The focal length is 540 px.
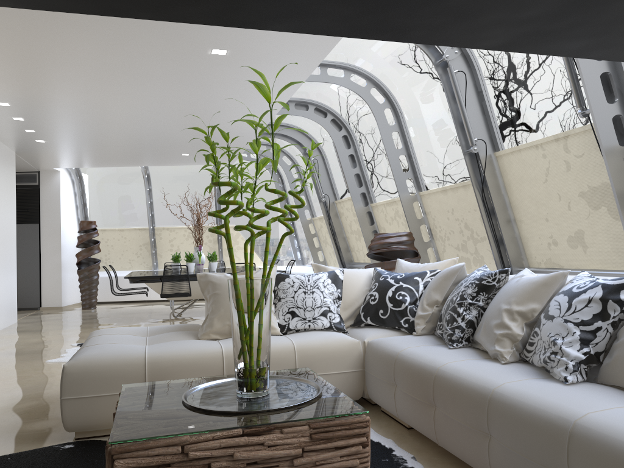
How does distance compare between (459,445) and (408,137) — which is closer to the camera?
(459,445)

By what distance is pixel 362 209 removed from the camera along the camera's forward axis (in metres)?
8.04

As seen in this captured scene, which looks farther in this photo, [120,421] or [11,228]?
[11,228]

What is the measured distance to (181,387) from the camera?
2.59 metres

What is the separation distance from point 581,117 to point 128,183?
10.5m

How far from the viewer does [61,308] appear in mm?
11245

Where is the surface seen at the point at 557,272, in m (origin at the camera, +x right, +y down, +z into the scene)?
(1.20, 0.19, 2.65)

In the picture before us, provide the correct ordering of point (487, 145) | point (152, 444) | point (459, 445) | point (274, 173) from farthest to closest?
point (274, 173) → point (487, 145) → point (459, 445) → point (152, 444)

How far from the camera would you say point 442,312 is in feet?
10.9

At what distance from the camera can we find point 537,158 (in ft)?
14.8

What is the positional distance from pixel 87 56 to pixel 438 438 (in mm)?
4413

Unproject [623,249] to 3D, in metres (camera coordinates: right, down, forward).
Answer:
(2.30, 0.11, 4.00)

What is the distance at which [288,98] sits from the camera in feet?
21.3

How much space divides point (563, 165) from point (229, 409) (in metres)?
3.36

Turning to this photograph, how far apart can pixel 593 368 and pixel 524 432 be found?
0.69 m

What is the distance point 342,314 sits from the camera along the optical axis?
4051 millimetres

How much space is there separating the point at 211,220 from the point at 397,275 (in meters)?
9.18

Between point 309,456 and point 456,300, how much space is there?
4.89 feet

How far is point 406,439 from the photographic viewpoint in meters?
3.00

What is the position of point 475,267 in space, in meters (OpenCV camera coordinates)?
(1.80, 0.37, 5.93)

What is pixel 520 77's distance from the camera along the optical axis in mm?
4510

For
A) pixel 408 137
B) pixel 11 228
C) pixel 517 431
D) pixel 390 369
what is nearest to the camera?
pixel 517 431

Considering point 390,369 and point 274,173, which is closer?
point 390,369
